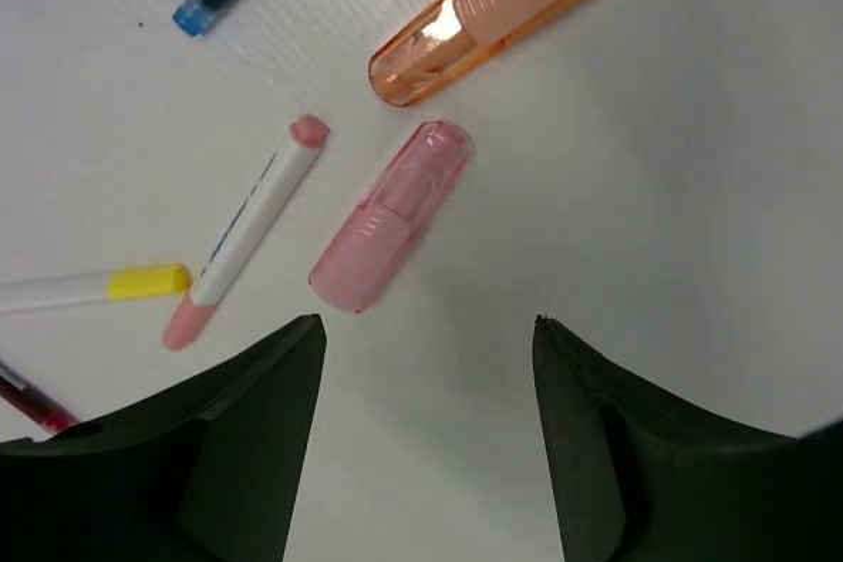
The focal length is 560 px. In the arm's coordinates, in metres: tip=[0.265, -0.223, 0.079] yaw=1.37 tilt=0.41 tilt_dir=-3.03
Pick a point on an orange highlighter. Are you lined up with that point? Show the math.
Orange highlighter: at (494, 9)
Going straight down, the gripper lands at: (455, 220)
Offset right in the image ≈ 0.012 m
Offset up in the image ≈ 0.075 m
Image right, in the arm's axes = (cos(yaw), sin(yaw)) = (cos(1.37), sin(1.37)) = (0.199, 0.980)
Image up, in the arm's axes = (-sin(yaw), cos(yaw)) = (-0.980, 0.199)
Move = offset right × image right + offset up × image up = 0.012 × (0.199, 0.980) + 0.075 × (-0.980, 0.199) = (-0.071, 0.027) m
New position = tip + move = (0.265, -0.223) + (-0.071, 0.027) = (0.194, -0.196) m
Length of the move = √((-0.071)² + 0.027²) = 0.076 m
Lined up (within 0.02 m)? 0.076 ≥ 0.02, so no
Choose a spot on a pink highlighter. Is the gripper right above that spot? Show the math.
Pink highlighter: at (391, 215)
Going straight down, the gripper lands at: (455, 220)
Offset right in the image ≈ -0.023 m
Offset up in the image ≈ 0.006 m
Image right, in the arm's axes = (cos(yaw), sin(yaw)) = (cos(1.37), sin(1.37)) = (0.199, 0.980)
Image up, in the arm's axes = (-sin(yaw), cos(yaw)) = (-0.980, 0.199)
Move = offset right × image right + offset up × image up = -0.023 × (0.199, 0.980) + 0.006 × (-0.980, 0.199) = (-0.010, -0.021) m
New position = tip + move = (0.265, -0.223) + (-0.010, -0.021) = (0.255, -0.244) m
Length of the move = √((-0.010)² + (-0.021)²) = 0.023 m
Lined up (within 0.02 m)? 0.023 ≥ 0.02, so no
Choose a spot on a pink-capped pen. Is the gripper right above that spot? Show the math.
Pink-capped pen: at (245, 234)
Going straight down, the gripper lands at: (455, 220)
Offset right in the image ≈ -0.083 m
Offset up in the image ≈ -0.006 m
Image right, in the arm's axes = (cos(yaw), sin(yaw)) = (cos(1.37), sin(1.37)) = (0.199, 0.980)
Image up, in the arm's axes = (-sin(yaw), cos(yaw)) = (-0.980, 0.199)
Move = offset right × image right + offset up × image up = -0.083 × (0.199, 0.980) + (-0.006) × (-0.980, 0.199) = (-0.011, -0.083) m
New position = tip + move = (0.265, -0.223) + (-0.011, -0.083) = (0.254, -0.306) m
Length of the move = √((-0.011)² + (-0.083)²) = 0.084 m
Lined up (within 0.02 m)? 0.084 ≥ 0.02, so no
